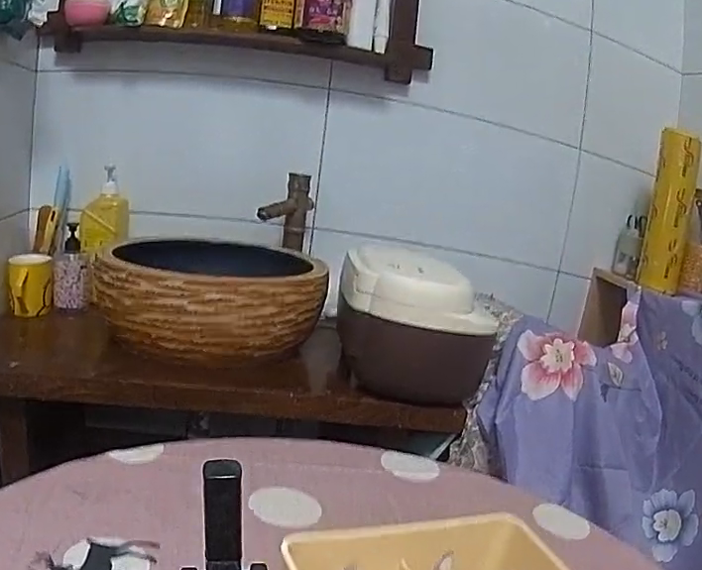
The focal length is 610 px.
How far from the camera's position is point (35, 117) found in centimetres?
111.0

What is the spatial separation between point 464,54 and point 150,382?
37.91 inches

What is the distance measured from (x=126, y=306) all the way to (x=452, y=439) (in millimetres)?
536

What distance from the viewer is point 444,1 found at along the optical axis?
123.3cm

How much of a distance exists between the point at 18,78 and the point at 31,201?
276 millimetres

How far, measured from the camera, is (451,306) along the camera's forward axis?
2.784 feet

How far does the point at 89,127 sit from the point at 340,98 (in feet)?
1.681

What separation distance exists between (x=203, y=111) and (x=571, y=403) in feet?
2.863

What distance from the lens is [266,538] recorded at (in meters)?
0.503

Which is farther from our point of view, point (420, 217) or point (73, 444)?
point (420, 217)

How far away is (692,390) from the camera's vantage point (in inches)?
40.59

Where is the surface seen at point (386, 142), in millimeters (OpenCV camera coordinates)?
(82, -305, 1278)

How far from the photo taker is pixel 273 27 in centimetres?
110.1

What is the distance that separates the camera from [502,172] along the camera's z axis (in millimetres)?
1344

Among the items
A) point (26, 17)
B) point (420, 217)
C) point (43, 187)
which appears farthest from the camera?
point (420, 217)

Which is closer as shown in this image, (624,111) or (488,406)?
(488,406)

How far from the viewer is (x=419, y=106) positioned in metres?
1.275

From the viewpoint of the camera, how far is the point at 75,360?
33.15 inches

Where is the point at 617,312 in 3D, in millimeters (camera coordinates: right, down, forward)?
(628, 34, 1340)

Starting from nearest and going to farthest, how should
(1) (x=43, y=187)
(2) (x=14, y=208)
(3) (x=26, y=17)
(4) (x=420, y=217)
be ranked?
(3) (x=26, y=17) → (2) (x=14, y=208) → (1) (x=43, y=187) → (4) (x=420, y=217)

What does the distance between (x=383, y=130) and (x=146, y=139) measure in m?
0.485

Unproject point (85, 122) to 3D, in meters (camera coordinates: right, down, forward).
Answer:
(-0.516, -0.356, 1.137)

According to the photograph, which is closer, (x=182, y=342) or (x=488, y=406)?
(x=182, y=342)
